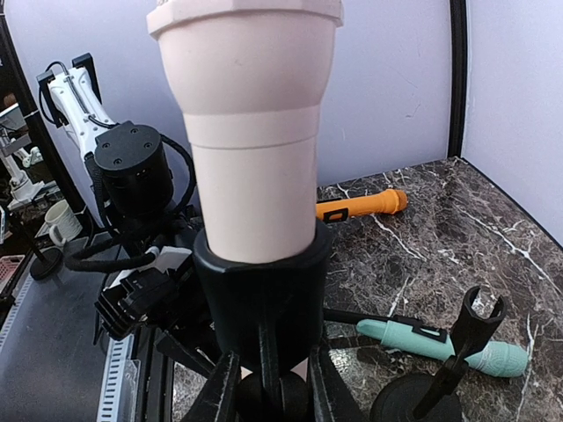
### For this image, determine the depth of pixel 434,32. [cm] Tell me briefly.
Close to 55.2 cm.

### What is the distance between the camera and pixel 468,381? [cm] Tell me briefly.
28.3 cm.

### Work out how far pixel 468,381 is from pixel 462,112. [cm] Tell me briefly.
I'd say 64.7 cm.

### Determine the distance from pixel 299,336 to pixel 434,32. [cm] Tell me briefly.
Close to 75.1 cm.

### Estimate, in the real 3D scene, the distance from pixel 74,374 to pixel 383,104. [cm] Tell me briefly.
I'd say 84.2 cm.

